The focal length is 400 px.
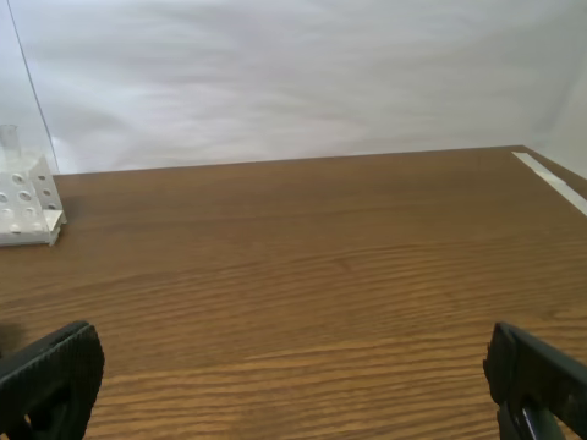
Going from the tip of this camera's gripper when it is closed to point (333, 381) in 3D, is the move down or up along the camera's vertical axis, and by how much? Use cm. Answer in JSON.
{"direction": "down", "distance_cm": 9.0}

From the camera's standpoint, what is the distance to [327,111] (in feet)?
2.022

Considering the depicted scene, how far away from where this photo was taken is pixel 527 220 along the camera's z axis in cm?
49.9

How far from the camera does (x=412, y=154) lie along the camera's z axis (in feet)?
2.216

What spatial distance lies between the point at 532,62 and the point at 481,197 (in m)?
0.270

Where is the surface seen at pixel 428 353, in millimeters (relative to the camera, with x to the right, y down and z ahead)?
(108, 107, 317)

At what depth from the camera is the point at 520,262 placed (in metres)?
0.423

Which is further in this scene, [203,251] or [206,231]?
[206,231]

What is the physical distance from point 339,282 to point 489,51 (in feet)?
1.540

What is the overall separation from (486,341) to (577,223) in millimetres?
276

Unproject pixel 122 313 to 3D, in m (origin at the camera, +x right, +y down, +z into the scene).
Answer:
(-0.150, 0.082, 0.348)

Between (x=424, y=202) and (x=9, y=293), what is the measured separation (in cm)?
47.8

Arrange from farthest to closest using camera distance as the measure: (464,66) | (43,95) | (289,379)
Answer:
(464,66) → (43,95) → (289,379)

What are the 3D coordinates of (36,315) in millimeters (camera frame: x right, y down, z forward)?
(-223, 83, 343)

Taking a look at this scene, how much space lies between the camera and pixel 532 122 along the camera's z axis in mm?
698

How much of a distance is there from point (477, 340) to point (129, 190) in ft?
1.508

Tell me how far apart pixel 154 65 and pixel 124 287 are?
1.037ft

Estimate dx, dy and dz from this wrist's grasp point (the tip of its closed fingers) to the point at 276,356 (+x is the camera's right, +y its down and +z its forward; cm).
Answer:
(-1.4, 7.7, 21.4)

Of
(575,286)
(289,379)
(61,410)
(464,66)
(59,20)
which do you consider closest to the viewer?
(61,410)

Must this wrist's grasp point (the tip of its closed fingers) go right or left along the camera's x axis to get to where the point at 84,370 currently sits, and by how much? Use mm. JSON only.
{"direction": "left", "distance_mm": 49}

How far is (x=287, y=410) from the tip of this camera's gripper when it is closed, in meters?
0.202

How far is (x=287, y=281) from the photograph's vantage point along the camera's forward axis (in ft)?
1.281

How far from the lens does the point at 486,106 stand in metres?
0.665

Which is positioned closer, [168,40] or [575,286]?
[575,286]

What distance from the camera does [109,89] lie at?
0.541 metres

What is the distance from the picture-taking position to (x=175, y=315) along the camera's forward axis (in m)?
0.347

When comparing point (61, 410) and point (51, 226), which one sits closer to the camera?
point (61, 410)
